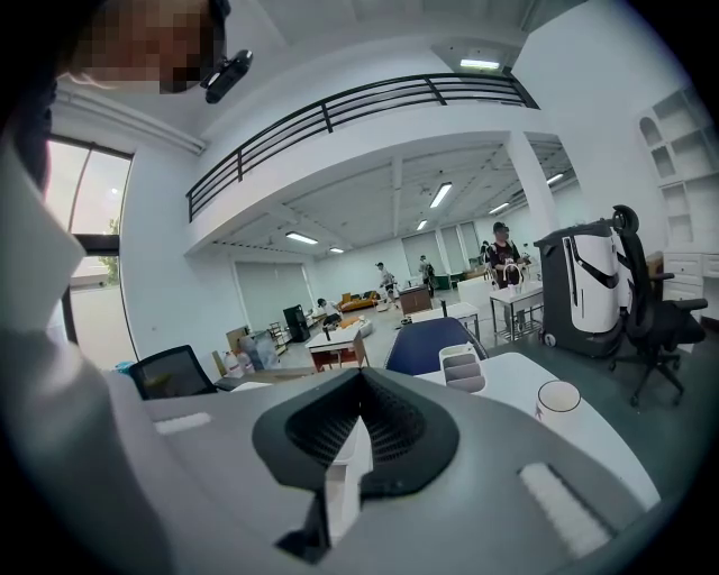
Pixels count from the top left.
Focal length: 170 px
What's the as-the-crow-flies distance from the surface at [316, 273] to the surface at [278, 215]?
345.4 centimetres

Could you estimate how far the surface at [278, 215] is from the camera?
235.6 centimetres

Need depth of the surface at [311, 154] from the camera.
159.3 centimetres

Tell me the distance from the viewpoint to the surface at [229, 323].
290.8 centimetres

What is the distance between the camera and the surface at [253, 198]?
180.7 centimetres

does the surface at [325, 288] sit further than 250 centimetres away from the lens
yes

